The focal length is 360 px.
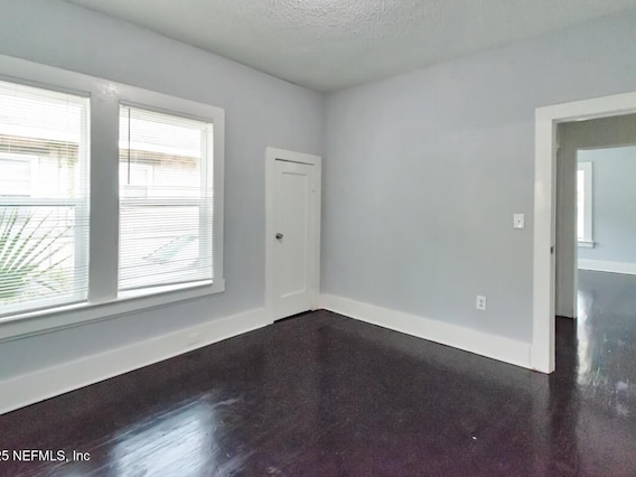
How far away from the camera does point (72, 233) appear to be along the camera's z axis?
2593mm

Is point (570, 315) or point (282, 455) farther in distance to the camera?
point (570, 315)

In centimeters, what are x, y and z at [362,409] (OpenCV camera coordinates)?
(29, 110, 231)

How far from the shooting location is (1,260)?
2.33m

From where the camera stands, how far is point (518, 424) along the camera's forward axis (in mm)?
2125

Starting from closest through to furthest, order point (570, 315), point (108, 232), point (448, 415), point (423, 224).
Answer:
point (448, 415), point (108, 232), point (423, 224), point (570, 315)

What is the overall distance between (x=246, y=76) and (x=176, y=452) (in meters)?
3.25

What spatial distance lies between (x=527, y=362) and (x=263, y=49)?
350 cm

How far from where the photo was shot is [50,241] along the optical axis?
2.50 metres

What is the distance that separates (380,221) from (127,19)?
9.46 ft

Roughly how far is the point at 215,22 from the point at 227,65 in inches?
27.9

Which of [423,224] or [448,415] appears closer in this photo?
[448,415]

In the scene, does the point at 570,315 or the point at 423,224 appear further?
the point at 570,315

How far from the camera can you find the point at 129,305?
9.41 feet

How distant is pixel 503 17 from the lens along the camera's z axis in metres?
2.57

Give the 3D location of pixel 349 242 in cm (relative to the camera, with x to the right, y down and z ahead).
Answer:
(39, 5, 433)

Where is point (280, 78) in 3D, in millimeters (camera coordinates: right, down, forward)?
(-408, -1745, 3937)

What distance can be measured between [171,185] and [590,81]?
11.1 ft

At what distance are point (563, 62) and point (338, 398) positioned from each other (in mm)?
3020

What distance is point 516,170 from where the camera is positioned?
118 inches

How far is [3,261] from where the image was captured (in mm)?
2344

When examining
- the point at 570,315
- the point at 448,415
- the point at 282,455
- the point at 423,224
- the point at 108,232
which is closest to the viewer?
the point at 282,455

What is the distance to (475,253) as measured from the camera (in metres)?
3.27
